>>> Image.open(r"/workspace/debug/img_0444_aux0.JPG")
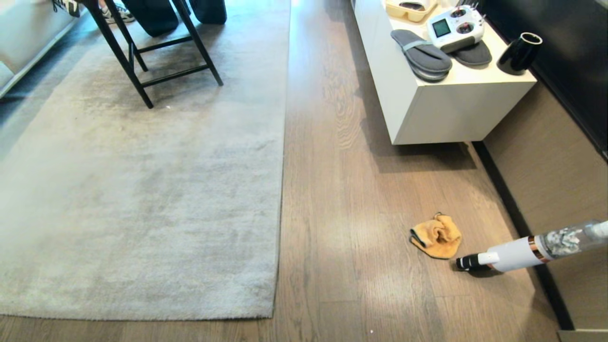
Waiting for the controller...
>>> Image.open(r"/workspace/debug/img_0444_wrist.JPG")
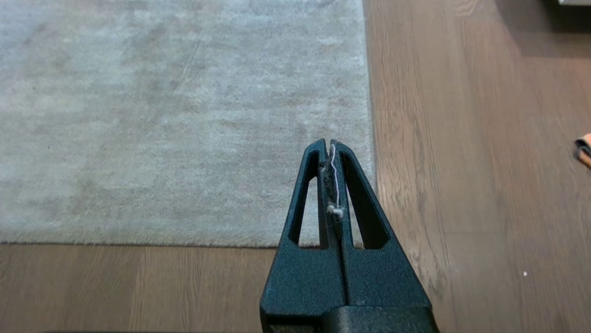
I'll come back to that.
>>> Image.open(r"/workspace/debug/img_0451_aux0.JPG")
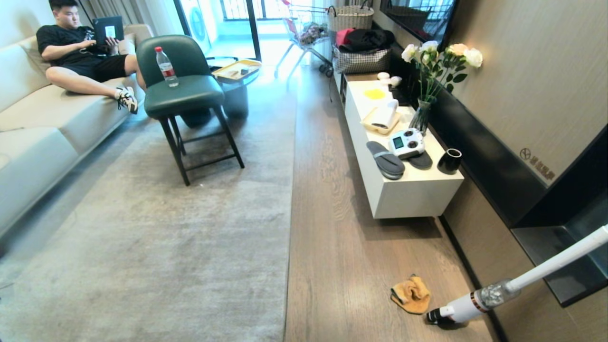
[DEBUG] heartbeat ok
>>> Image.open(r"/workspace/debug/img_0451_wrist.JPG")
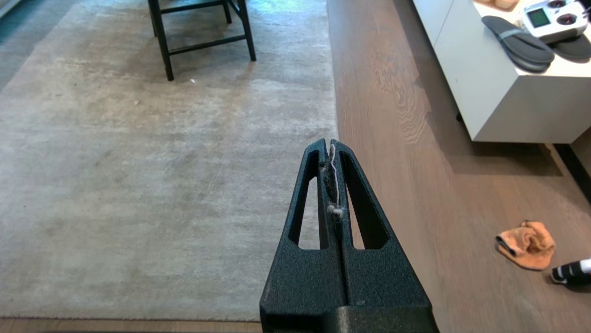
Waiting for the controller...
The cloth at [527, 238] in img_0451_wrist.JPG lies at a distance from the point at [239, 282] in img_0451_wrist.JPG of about 908 mm.
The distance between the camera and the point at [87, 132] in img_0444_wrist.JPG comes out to 760 mm.
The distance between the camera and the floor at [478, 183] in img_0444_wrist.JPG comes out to 728 mm.
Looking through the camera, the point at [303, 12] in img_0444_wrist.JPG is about 905 mm away.
